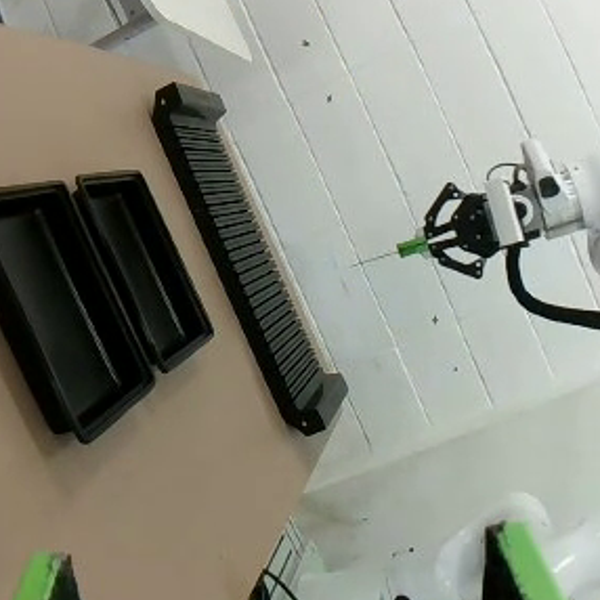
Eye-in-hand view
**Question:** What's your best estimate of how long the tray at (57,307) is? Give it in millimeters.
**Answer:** 188

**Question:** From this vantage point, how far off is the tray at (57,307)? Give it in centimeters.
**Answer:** 57.3

